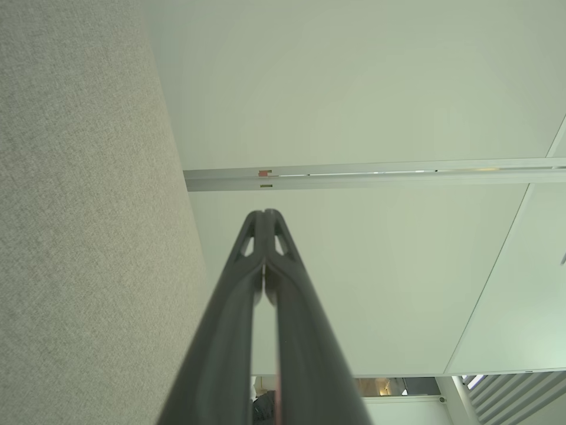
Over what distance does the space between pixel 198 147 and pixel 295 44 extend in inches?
13.02

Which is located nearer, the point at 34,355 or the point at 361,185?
the point at 34,355

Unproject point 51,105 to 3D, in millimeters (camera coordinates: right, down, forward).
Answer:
(-156, -72, 174)

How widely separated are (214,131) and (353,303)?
717mm

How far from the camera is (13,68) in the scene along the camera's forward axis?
0.144 metres

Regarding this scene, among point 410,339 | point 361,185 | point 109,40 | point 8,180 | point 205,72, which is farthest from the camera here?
point 410,339

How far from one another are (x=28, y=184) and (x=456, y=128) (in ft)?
2.558

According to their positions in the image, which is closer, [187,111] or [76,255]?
[76,255]

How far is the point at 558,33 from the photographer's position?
57.3 centimetres

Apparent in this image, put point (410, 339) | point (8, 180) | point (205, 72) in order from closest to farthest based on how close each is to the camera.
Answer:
point (8, 180) → point (205, 72) → point (410, 339)

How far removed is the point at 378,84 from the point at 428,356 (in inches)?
41.11

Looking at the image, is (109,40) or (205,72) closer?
(109,40)

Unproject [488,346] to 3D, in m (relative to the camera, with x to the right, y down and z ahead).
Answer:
(0.762, 0.499, 1.126)

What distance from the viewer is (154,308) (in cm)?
32.7

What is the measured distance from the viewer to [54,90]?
0.576 ft

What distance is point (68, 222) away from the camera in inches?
7.50

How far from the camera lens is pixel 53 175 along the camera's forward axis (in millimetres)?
176

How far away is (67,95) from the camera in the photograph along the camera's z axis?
18.8 cm

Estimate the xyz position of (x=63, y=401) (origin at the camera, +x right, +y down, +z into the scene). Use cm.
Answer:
(-15.7, 13.7, 19.0)

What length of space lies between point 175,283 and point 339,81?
53.6 centimetres

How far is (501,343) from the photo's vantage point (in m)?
1.116

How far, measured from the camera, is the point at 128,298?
0.271 metres

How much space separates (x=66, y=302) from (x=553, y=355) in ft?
5.273
